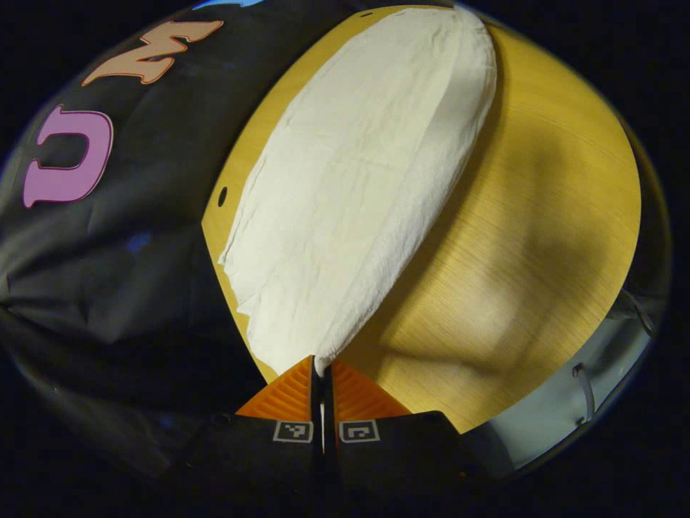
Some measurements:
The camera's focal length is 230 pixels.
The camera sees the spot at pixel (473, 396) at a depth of 11cm.
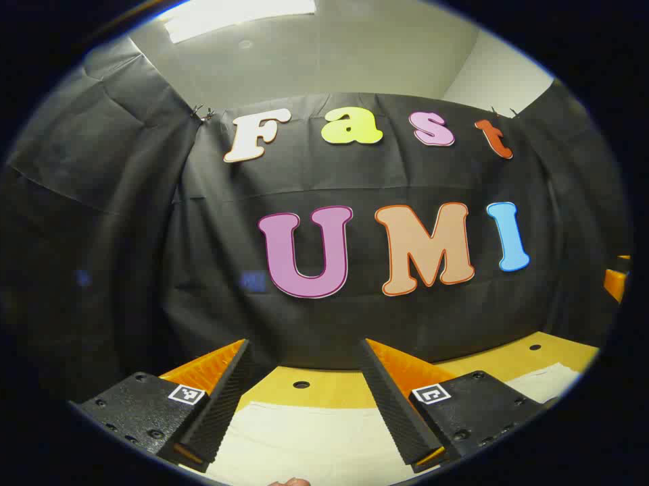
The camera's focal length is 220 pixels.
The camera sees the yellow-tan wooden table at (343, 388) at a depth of 51cm.
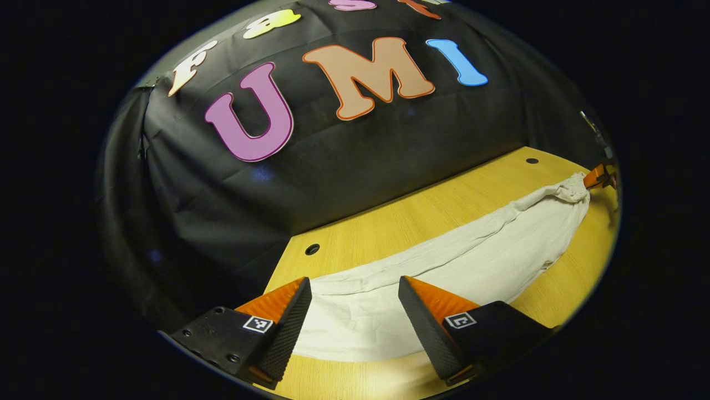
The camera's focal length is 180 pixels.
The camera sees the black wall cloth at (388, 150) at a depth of 49cm.
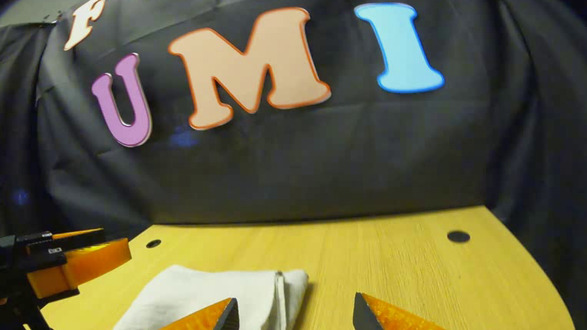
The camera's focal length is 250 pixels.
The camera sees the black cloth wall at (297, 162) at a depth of 61cm.
